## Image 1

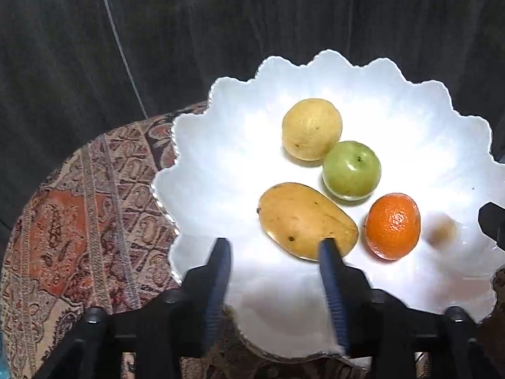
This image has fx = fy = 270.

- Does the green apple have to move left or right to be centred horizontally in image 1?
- left
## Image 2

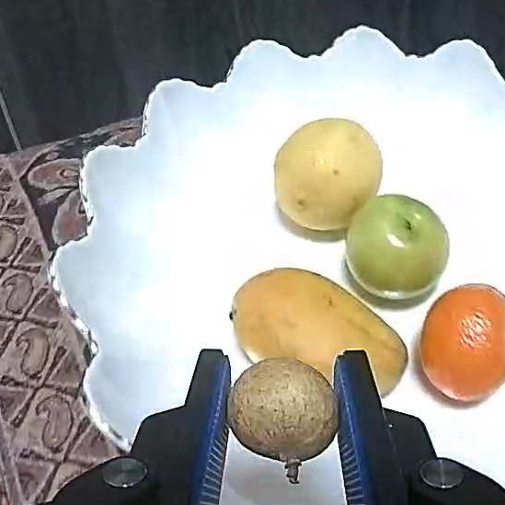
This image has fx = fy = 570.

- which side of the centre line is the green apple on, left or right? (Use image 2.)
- right
